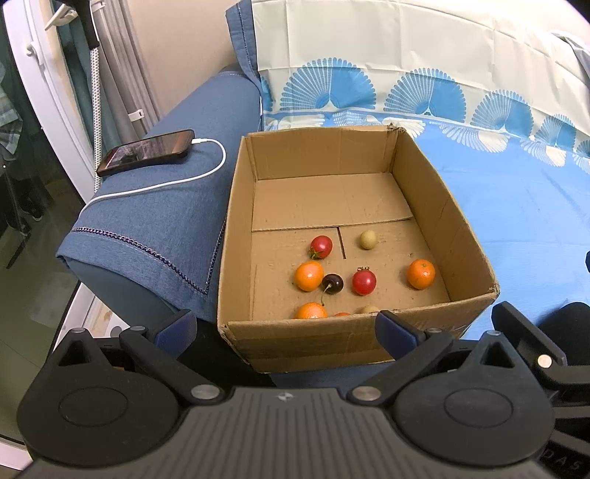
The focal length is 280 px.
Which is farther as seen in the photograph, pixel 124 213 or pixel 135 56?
pixel 135 56

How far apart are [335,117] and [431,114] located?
300mm

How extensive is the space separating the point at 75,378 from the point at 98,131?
2.625 ft

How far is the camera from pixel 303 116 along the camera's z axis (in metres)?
0.732

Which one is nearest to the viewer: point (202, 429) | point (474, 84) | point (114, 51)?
point (202, 429)

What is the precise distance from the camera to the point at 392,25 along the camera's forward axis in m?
0.524

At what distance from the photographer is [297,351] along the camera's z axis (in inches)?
10.09

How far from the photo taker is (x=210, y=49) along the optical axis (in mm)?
772

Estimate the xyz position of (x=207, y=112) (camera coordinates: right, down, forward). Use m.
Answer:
(-0.159, -0.265, 0.482)

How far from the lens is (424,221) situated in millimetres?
388

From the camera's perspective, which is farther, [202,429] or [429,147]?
[429,147]

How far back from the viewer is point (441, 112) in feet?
2.166

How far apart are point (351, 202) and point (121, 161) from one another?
1.261 feet

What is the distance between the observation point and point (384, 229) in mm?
414

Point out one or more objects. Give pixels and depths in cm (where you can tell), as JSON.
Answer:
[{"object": "dark cherry", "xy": [333, 283], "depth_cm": 33.8}, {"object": "pale yellowish fruit", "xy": [368, 240], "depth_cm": 38.2}, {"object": "open cardboard box", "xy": [457, 221], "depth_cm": 29.2}, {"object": "sofa armrest", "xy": [177, 206], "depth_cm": 32.7}, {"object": "white cable", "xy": [207, 174]}, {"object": "dark phone", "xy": [146, 152], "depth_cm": 35.9}]

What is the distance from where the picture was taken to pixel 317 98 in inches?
27.37

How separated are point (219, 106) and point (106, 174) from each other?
28.1 centimetres

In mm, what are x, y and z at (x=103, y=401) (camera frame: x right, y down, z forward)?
(-45, 38, 47)
